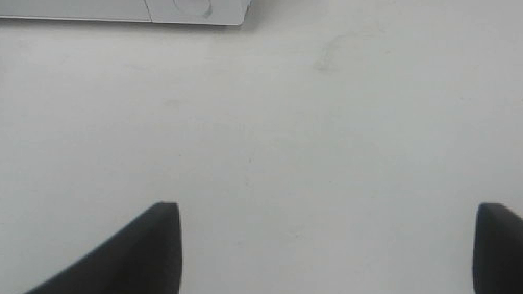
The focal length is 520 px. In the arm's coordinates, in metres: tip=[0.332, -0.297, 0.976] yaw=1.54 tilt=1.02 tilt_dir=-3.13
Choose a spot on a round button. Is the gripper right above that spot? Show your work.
Round button: at (191, 0)
Going straight down, the gripper lands: below the image
Gap right in the image ≈ -0.142 m
Gap up in the image ≈ 0.342 m
Image right, in the arm's axes = (cos(yaw), sin(yaw)) = (cos(1.54), sin(1.54)) = (0.031, 1.000)
Image up, in the arm's axes = (-sin(yaw), cos(yaw)) = (-1.000, 0.031)
Move = gap right · image right + gap up · image up = -0.142 · (0.031, 1.000) + 0.342 · (-1.000, 0.031) = (-0.346, -0.131) m
Target = tip + move = (0.332, -0.297) + (-0.346, -0.131) = (-0.014, -0.428) m
Length of the move = √((-0.346)² + (-0.131)²) = 0.370 m
Lined up (within 0.02 m)? 0.370 ≥ 0.02, so no
